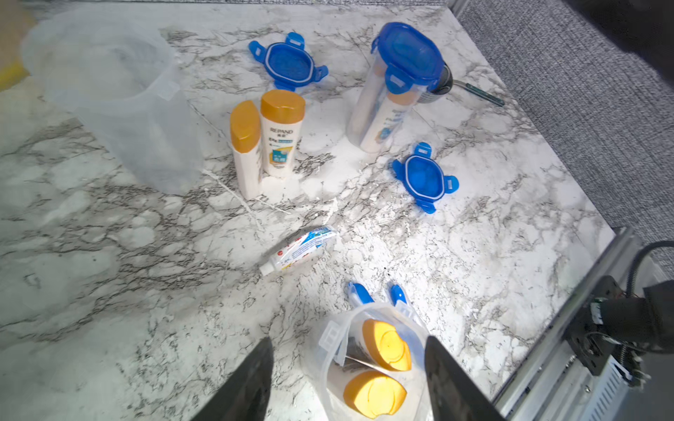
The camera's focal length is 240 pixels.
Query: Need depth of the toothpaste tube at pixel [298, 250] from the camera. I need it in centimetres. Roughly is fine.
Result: 28 cm
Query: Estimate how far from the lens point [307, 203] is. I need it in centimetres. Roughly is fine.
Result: 31 cm
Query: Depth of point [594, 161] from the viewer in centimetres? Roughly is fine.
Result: 57 cm
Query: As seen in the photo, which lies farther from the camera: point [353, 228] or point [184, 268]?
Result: point [353, 228]
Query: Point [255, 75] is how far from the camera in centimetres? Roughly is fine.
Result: 36 cm
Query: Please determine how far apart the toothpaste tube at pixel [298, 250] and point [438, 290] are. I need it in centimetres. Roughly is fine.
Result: 20 cm
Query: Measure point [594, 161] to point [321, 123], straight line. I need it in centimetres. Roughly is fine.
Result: 67 cm
